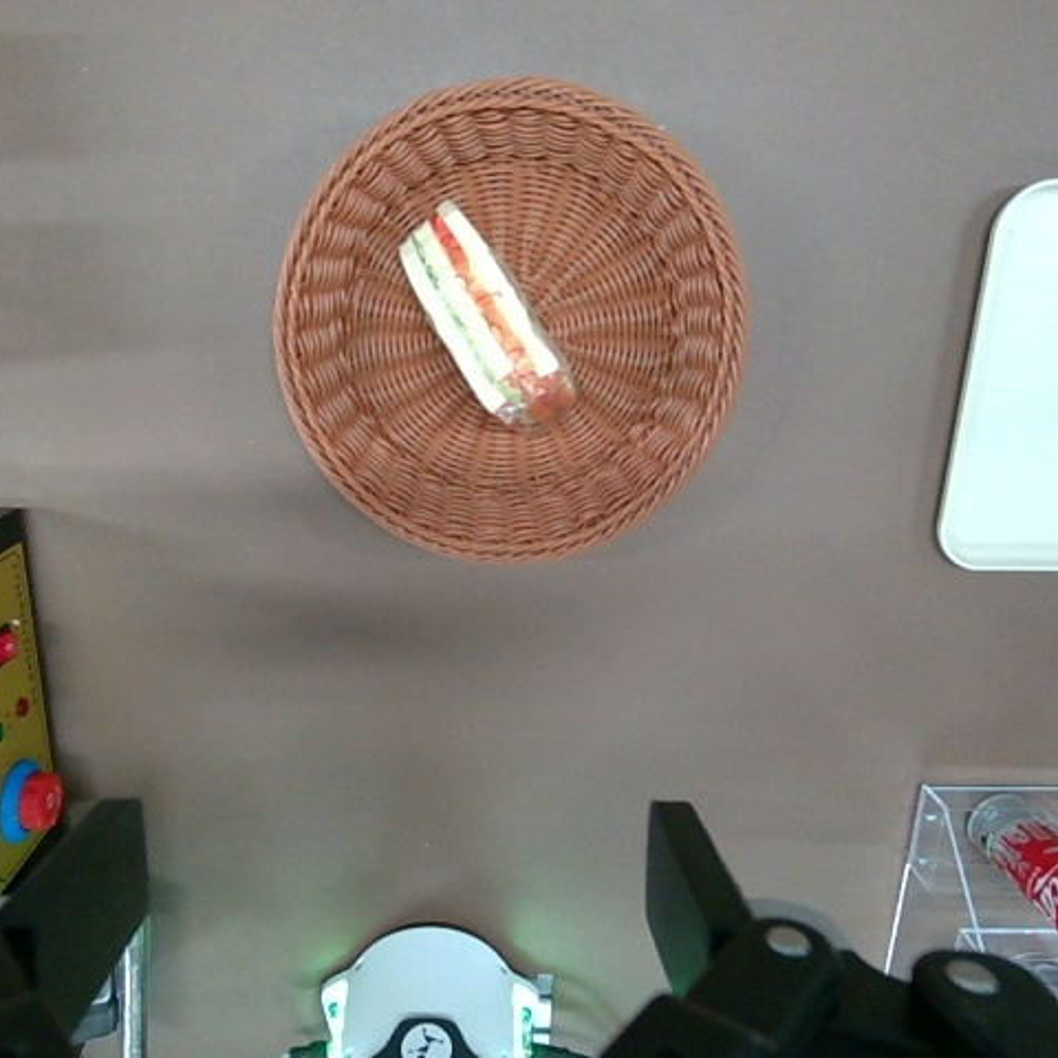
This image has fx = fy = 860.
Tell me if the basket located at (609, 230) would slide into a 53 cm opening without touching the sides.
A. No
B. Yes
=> B
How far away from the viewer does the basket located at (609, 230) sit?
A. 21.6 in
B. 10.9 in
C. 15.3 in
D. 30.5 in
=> A
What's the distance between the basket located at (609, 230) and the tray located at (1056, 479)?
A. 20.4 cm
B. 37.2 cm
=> B
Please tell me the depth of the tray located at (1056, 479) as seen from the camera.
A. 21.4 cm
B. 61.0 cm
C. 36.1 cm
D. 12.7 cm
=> B
